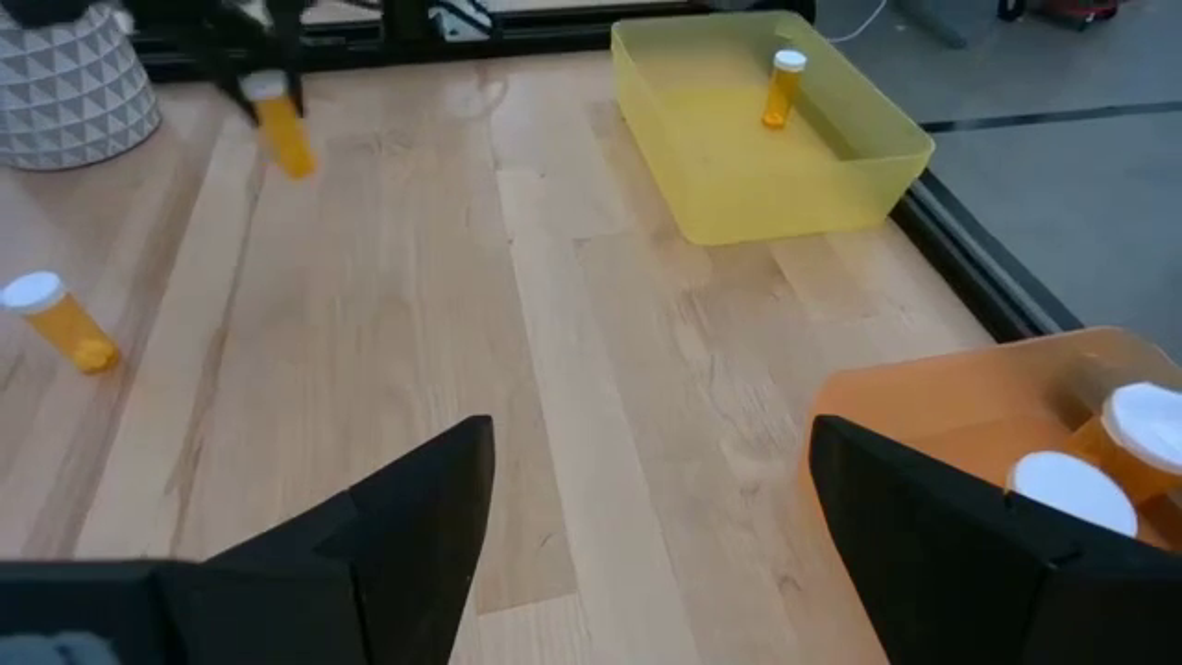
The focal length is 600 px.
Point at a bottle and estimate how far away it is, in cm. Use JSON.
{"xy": [34, 296], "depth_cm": 31.4}
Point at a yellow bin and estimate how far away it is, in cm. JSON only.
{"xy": [758, 183], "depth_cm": 40.5}
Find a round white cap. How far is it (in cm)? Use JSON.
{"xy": [1142, 405], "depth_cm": 27.5}
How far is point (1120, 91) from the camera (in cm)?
242.4
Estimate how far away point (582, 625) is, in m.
0.27
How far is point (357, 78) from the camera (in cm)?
59.9
